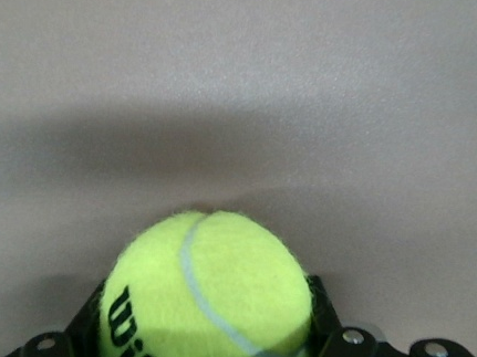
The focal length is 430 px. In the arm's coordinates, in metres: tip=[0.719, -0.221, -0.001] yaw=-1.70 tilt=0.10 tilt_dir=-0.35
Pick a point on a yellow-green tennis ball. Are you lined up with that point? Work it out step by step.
Yellow-green tennis ball: at (205, 313)
Where the gripper would land: (212, 300)
Error right in the image ~ 0.000 m
Error up in the image ~ 0.015 m, ignoring height (the point only appears below the landing spot because of the viewpoint)
Image right, in the arm's axes = (cos(yaw), sin(yaw)) = (cos(-1.70), sin(-1.70)) = (-0.129, -0.992)
Image up, in the arm's axes = (-sin(yaw), cos(yaw)) = (0.992, -0.129)
Move = error right * image right + error up * image up = 0.000 * (-0.129, -0.992) + 0.015 * (0.992, -0.129) = (0.015, -0.002) m
Target = tip + move = (0.719, -0.221) + (0.015, -0.002) = (0.734, -0.223) m
Length of the move = sqrt(0.015**2 + (-0.002)**2) = 0.015 m
Lined up (within 0.02 m)? 0.015 < 0.02, so yes
